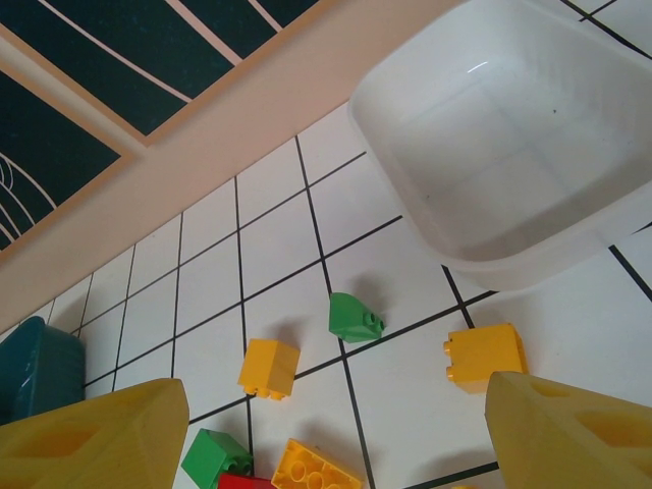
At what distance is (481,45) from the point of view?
37.2 cm

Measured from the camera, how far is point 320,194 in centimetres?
42.8

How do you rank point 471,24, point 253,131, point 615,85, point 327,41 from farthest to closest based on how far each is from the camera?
point 253,131 → point 327,41 → point 471,24 → point 615,85

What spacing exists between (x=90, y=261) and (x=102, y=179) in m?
0.169

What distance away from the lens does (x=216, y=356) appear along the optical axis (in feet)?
1.303

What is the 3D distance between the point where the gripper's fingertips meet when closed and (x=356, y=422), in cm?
21.8

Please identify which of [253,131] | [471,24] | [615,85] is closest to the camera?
[615,85]

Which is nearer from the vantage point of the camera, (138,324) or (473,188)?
(473,188)

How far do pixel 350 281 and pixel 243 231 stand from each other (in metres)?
0.172

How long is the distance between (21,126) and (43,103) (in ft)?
0.139

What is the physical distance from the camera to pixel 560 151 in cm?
30.3

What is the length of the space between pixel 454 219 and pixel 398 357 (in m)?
0.118

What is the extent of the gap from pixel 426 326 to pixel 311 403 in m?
0.109

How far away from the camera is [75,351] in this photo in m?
0.500

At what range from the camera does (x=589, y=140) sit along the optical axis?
0.967ft

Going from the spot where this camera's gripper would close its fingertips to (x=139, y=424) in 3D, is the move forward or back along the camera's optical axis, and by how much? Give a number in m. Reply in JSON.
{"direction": "back", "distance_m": 0.021}

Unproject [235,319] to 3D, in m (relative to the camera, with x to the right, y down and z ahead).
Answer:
(-0.091, 0.071, 0.407)

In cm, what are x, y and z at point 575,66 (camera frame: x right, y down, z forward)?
(18.3, -13.4, 29.3)

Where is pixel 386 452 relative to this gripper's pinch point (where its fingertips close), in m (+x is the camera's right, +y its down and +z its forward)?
(0.039, 0.102, 0.175)

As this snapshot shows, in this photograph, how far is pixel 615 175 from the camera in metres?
0.272

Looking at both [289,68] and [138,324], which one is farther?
[138,324]

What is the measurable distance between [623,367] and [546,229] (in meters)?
0.100

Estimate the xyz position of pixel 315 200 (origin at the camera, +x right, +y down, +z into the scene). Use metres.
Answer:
(-0.011, -0.052, 0.427)

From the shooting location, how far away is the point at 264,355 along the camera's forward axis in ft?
1.062

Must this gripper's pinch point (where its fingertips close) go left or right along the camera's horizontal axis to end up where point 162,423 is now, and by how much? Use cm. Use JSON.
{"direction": "left", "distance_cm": 3.5}

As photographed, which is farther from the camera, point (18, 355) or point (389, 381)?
point (18, 355)

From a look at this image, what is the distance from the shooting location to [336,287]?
357mm
